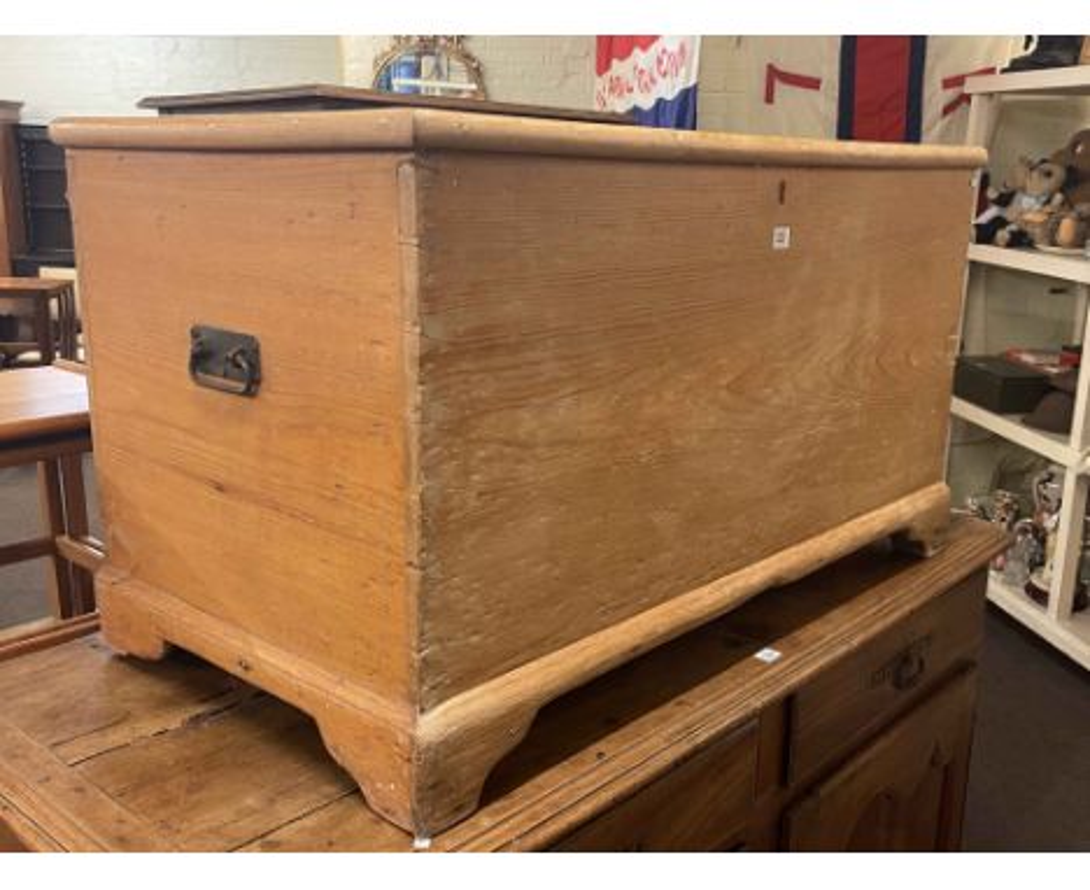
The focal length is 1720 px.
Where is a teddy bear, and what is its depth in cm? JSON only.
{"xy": [1021, 203], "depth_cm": 458.9}
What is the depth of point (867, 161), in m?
2.205
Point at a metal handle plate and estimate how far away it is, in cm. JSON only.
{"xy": [224, 359], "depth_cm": 189.5}
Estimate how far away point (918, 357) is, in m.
2.413
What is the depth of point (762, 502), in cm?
219.1
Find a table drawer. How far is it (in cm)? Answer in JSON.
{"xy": [883, 679], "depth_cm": 243.4}
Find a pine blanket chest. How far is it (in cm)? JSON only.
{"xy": [492, 397], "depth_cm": 178.8}
